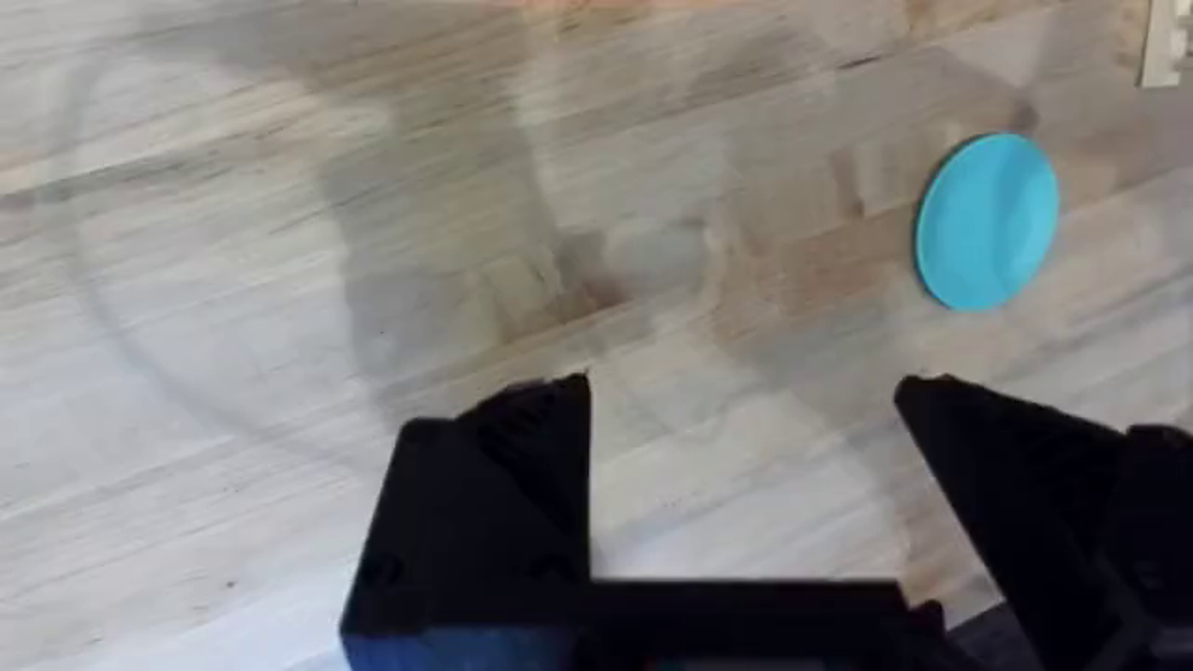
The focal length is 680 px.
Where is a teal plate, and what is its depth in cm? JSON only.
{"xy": [992, 202], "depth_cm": 44.7}
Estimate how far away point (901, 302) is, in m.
0.452
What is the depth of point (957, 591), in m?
0.548
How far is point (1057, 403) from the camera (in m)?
0.525
